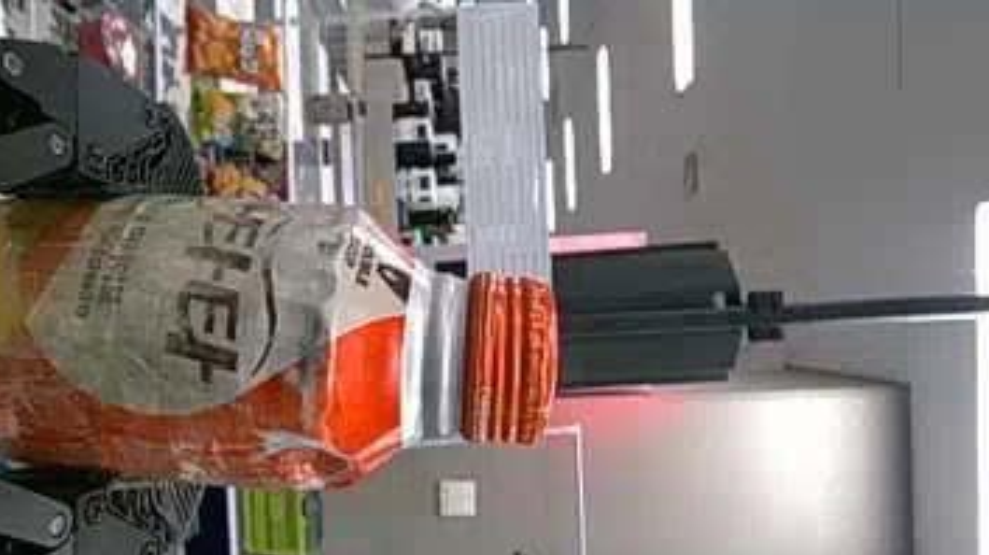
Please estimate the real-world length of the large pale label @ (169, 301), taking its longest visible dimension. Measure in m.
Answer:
Roughly 0.079 m.
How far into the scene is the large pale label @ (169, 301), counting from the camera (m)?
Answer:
Roughly 0.125 m.
